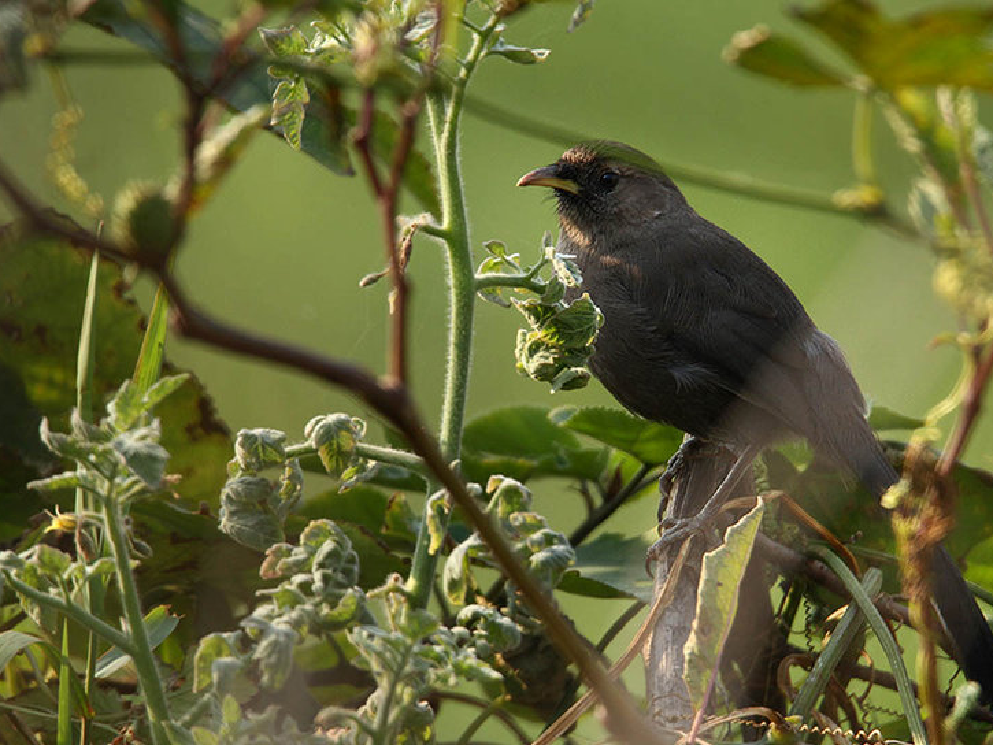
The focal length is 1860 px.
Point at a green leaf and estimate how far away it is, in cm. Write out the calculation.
Location: (718, 603)
Edge pixels: (690, 704), (759, 501)
Apparent size = √((759 - 690)² + (704 - 501)²) = 214 px
Physical size ≈ 6.5 cm
Distance from the camera = focal length × physical size / apparent size = 1860 × 6.5 / 214 = 56.5 cm
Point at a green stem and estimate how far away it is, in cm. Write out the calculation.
Location: (459, 295)
Edge pixels: (422, 607), (488, 19)
Apparent size = √((488 - 422)² + (607 - 19)²) = 592 px
Physical size ≈ 19.2 cm
Distance from the camera = focal length × physical size / apparent size = 1860 × 19.2 / 592 = 60.3 cm
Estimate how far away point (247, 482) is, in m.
0.59
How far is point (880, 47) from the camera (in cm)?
43.0
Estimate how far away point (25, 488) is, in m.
0.75
